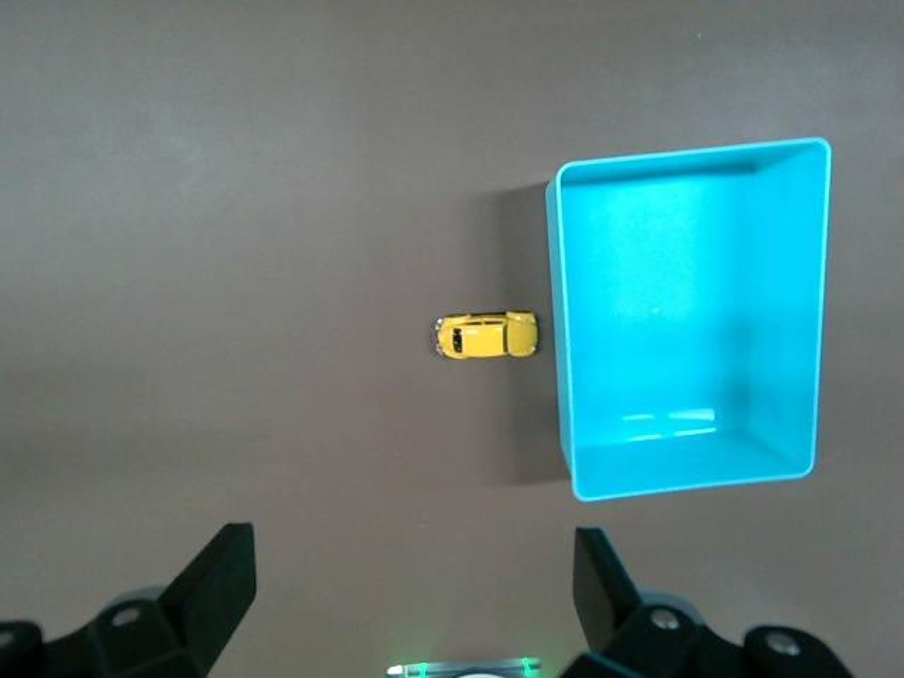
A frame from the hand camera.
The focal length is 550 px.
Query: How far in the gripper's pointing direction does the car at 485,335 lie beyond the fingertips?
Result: 40.1 centimetres
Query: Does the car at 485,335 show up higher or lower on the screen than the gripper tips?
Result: Higher
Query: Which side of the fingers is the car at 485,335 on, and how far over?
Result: Right 4.5 centimetres
